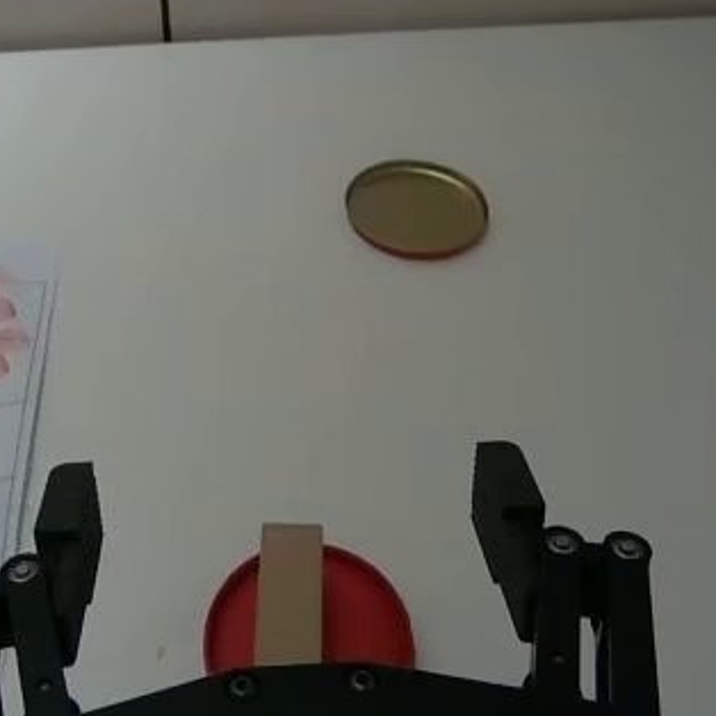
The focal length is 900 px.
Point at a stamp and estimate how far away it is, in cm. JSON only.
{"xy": [288, 582], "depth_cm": 25.1}
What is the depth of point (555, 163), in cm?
44.7
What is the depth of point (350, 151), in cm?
45.4
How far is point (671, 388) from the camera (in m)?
0.348
